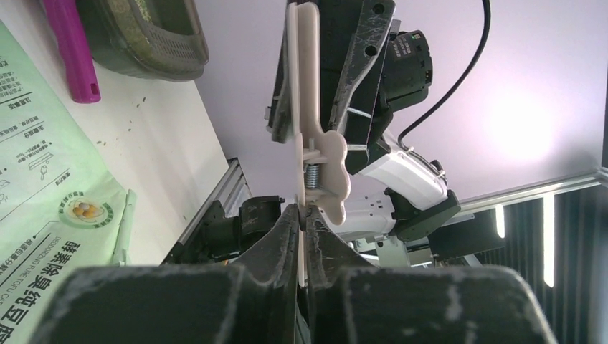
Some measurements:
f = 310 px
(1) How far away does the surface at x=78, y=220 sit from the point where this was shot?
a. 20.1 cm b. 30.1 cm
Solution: b. 30.1 cm
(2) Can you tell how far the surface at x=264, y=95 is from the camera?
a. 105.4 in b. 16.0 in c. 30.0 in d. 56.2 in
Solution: c. 30.0 in
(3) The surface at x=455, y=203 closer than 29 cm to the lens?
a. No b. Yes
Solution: a. No
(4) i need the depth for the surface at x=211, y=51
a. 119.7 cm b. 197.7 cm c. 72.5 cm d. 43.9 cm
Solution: c. 72.5 cm
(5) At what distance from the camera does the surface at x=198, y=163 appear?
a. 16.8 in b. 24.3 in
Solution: b. 24.3 in
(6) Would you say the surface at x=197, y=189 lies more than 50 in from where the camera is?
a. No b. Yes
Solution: a. No
